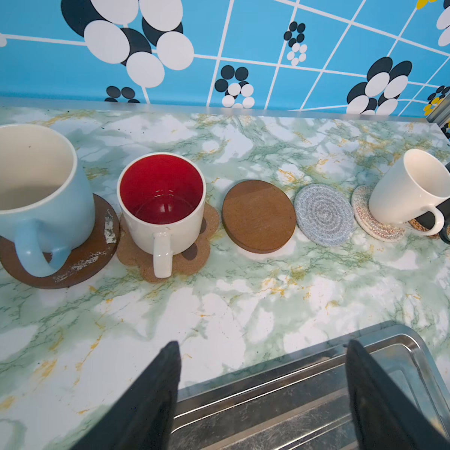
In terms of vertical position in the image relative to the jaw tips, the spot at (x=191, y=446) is further down.
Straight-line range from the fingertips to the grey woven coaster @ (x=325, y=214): 33 centimeters.
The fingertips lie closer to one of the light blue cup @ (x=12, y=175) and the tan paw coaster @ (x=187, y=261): the tan paw coaster.
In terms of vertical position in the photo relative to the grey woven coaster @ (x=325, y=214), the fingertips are further down.
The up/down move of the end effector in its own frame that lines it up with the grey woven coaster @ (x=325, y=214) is 10 centimeters down.
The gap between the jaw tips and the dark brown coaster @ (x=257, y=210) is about 28 centimeters.
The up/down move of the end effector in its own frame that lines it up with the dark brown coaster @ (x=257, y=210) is 8 centimeters down.
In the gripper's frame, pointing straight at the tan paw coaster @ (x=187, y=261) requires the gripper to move down.
